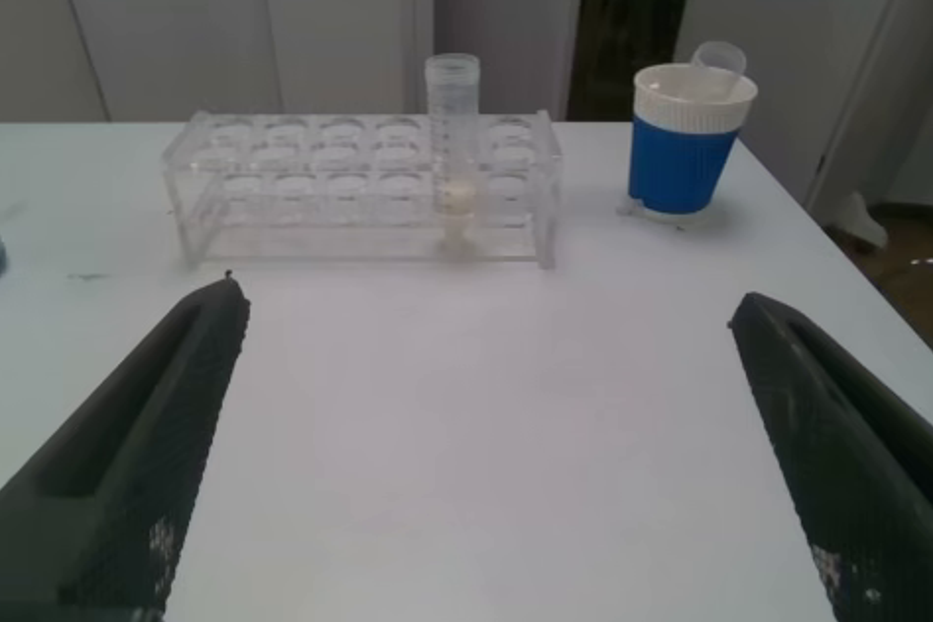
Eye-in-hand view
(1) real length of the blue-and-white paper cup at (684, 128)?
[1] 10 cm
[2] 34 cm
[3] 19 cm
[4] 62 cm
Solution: 1
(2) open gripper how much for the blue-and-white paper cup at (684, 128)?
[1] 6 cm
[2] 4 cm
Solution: 1
